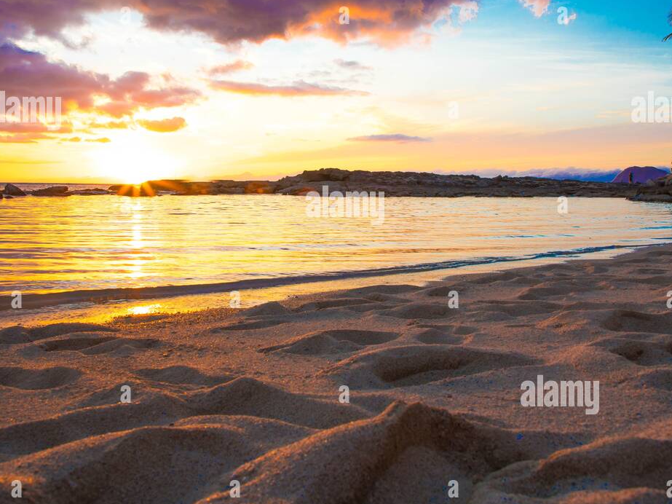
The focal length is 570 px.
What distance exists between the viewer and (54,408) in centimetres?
244

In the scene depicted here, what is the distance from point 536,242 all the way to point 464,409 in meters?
9.15

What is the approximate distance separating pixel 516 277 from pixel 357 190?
41.7m

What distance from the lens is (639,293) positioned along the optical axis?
504 centimetres

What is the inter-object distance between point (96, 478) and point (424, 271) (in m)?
5.94

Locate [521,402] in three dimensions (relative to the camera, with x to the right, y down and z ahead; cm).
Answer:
(81, 65, 247)

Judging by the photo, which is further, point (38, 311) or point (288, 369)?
point (38, 311)

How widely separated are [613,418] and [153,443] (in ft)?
5.71

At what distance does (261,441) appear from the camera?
6.76 feet

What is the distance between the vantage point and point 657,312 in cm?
404

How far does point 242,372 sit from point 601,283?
4221 millimetres

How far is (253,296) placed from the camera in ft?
19.1

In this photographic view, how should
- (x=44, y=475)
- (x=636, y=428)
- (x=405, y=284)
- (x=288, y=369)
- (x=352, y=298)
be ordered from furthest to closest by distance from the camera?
(x=405, y=284) > (x=352, y=298) > (x=288, y=369) > (x=636, y=428) > (x=44, y=475)

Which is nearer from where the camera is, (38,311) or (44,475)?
(44,475)

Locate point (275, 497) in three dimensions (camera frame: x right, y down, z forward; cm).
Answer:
(-16, 67, 157)

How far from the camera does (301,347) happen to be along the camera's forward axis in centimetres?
353

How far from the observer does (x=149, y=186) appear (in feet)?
177

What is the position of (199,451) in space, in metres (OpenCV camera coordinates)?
(-0.47, 0.69, 1.99)

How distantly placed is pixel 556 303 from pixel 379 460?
133 inches

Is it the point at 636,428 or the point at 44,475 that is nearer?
the point at 44,475

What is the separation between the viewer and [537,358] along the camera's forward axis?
3082 mm

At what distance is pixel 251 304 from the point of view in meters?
5.33

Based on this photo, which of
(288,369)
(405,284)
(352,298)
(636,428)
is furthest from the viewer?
(405,284)
